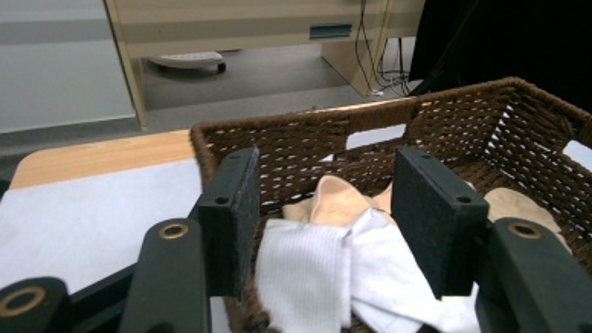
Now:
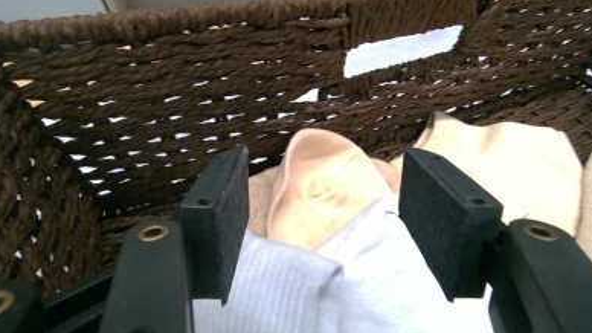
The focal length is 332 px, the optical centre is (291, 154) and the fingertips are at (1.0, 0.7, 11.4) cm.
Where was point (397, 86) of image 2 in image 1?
[374, 154]
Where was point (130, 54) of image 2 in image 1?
[254, 134]
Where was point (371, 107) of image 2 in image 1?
[360, 165]
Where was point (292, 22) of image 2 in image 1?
[324, 122]
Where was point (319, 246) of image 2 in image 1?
[340, 227]
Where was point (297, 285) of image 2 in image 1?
[332, 237]
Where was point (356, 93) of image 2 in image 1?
[352, 158]
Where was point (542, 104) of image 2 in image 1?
[461, 169]
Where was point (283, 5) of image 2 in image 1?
[321, 115]
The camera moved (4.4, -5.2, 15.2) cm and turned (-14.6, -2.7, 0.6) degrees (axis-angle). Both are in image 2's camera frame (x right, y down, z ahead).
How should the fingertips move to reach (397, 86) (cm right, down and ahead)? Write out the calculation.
In image 1: (374, 154)
Lens distortion: small
Corrected for the turn = (374, 154) rotated by (14.6, 2.7, -0.6) degrees = (394, 66)
Shift in y = 66 - 86 = -20 px
Pixels from centre = 66 - 154 = -88 px
Depth = (focal length · move down - pixels from centre · move ahead) / shift = (332 · (-5.2) - (-88) · 15.2) / (-20) = (-1726.4 - (-1337.6)) / (-20) = -388.8 / (-20) = 19.4 cm
Right of the camera = (x - centre x) · depth / focal length = (397 - 291) · 19.4 / 332 = 6.2 cm
Down from the camera = (y - centre y) · depth / focal length = (86 - 154) · 19.4 / 332 = -4.0 cm
Offset = (right, down, depth) - fingertips = (6.2, -4.0, 19.4) - (1.0, 0.7, 11.4) = (5.2, -4.7, 8.0) cm
Between the fingers? no
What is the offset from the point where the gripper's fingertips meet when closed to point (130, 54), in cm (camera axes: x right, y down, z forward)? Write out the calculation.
In image 1: (254, 134)
Lens distortion: small
Corrected for the turn = (254, 134) rotated by (14.6, 2.7, -0.6) degrees = (268, 46)
Shift in x = 268 - 130 = 138 px
Pixels from centre = 268 - 291 = -23 px
Depth = (focal length · move right - pixels from centre · move ahead) / shift = (332 · 4.4 - (-23) · 15.2) / 138 = (1460.8 - (-349.6)) / 138 = 1810.4 / 138 = 13.1 cm
Right of the camera = (x - centre x) · depth / focal length = (130 - 291) · 13.1 / 332 = -6.4 cm
Down from the camera = (y - centre y) · depth / focal length = (54 - 154) · 13.1 / 332 = -3.9 cm
Offset = (right, down, depth) - fingertips = (-6.4, -3.9, 13.1) - (1.0, 0.7, 11.4) = (-7.4, -4.6, 1.7) cm
Between the fingers? no
